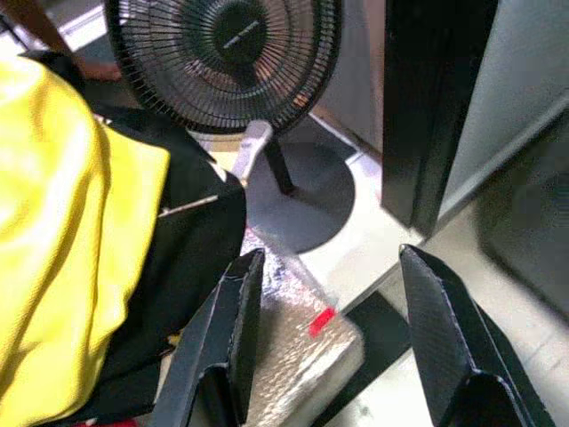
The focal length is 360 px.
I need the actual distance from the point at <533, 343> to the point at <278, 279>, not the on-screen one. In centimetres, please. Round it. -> 49
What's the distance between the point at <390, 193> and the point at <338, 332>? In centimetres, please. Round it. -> 40
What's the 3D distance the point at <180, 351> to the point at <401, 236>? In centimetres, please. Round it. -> 73
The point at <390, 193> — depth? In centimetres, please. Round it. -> 75
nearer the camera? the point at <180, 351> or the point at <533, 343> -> point at <180, 351>
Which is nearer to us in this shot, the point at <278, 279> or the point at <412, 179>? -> point at <278, 279>
